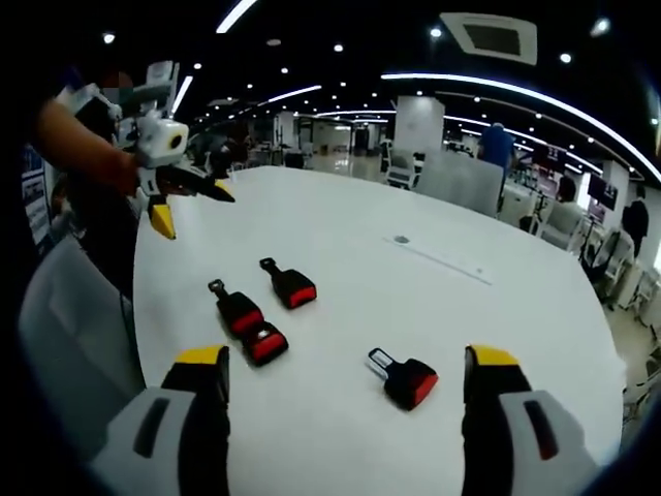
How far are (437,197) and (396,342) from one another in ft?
3.212

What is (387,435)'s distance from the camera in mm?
159

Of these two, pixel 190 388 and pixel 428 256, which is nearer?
pixel 190 388

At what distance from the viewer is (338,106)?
559.1 centimetres

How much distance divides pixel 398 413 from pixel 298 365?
0.423ft

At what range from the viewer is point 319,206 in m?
0.754

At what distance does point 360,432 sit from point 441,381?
116mm

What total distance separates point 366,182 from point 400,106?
16.501 ft

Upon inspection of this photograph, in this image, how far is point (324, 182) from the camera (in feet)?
3.715

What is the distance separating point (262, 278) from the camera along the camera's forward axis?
38.0 cm

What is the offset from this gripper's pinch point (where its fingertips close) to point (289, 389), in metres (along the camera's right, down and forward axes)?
(-0.059, 0.088, 0.080)

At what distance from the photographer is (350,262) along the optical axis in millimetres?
440

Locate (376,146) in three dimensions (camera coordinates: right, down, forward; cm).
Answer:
(107.3, -309.5, 564.7)

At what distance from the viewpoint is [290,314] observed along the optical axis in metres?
0.309

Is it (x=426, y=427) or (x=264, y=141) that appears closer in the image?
(x=426, y=427)

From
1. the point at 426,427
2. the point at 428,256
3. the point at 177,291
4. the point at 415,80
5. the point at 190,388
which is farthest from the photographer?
the point at 415,80

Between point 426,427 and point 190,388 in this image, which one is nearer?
point 190,388

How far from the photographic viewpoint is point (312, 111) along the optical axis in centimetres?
566.8

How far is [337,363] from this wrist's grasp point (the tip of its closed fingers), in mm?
136

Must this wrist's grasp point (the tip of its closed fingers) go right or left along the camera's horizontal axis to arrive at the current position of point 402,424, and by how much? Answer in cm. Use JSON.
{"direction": "right", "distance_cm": 6.2}

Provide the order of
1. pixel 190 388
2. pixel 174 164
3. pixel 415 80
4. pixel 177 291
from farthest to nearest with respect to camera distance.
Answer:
pixel 415 80 > pixel 177 291 > pixel 174 164 > pixel 190 388

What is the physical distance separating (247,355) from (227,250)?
0.977 ft

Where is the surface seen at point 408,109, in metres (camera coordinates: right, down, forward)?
(1.778, -3.720, 4.485)

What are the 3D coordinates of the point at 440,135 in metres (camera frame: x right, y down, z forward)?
(2.585, -3.019, 4.538)

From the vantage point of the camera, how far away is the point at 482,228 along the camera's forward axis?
0.682 metres

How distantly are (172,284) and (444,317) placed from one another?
49.7 centimetres

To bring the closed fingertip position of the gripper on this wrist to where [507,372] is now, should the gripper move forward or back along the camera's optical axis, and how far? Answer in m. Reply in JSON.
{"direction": "back", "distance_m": 0.061}
